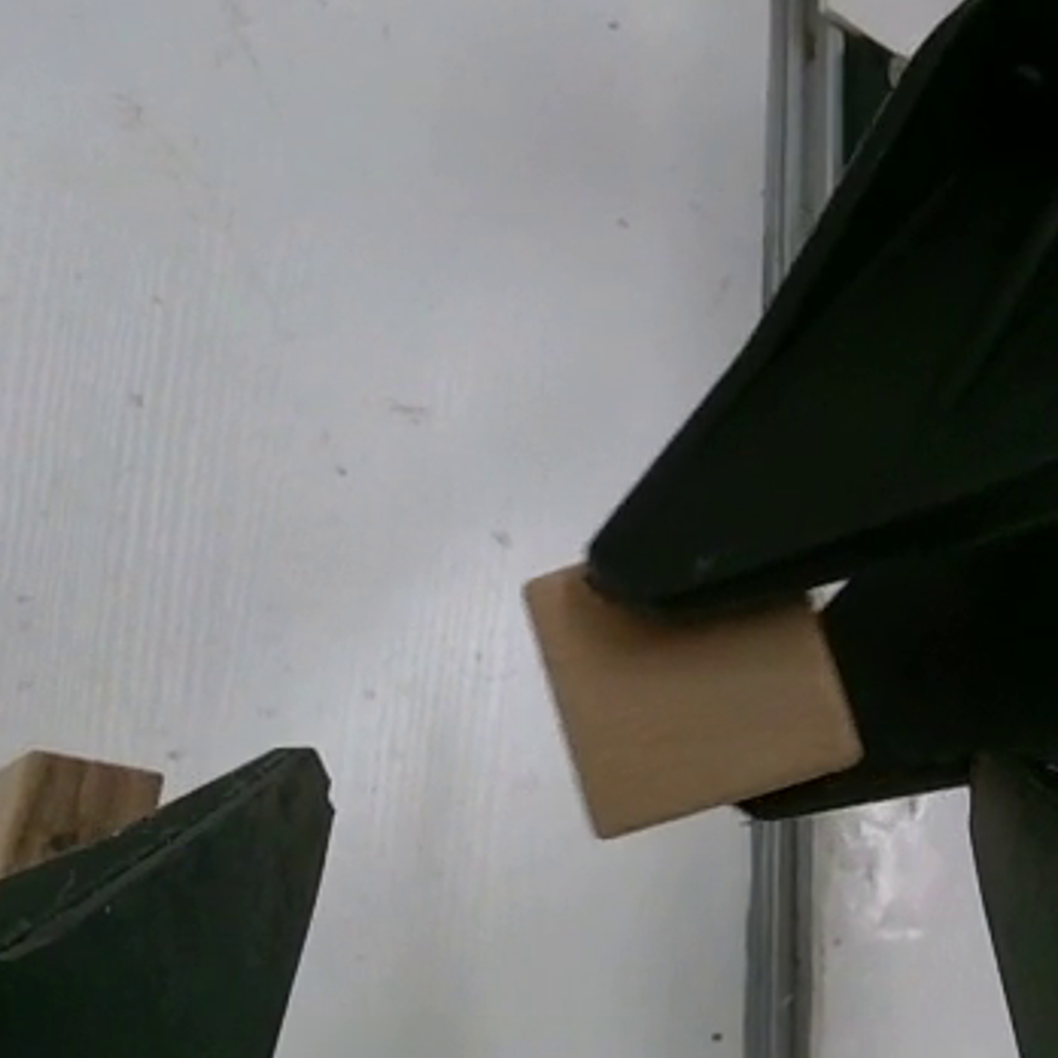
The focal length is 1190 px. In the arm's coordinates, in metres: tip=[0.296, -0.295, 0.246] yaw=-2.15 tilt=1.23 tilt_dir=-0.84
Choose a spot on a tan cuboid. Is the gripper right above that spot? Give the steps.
Tan cuboid: at (685, 706)
Spot straight below the gripper: (640, 772)
Gap right in the picture ≈ -0.010 m, ignoring height (the point only appears right of the landing spot because of the viewpoint)
Gap up in the picture ≈ 0.003 m
Picture right, in the arm's axes = (cos(yaw), sin(yaw)) = (cos(-2.15), sin(-2.15)) = (-0.547, -0.837)
Picture up, in the arm's axes = (-sin(yaw), cos(yaw)) = (0.837, -0.547)
Move = gap right * picture right + gap up * picture up = -0.010 * (-0.547, -0.837) + 0.003 * (0.837, -0.547) = (0.008, 0.007) m
New position = tip + move = (0.296, -0.295) + (0.008, 0.007) = (0.304, -0.288) m
Distance to move = sqrt(0.008^2 + 0.007^2) = 0.011 m
Lined up (within 0.02 m)? 0.011 < 0.02, so yes
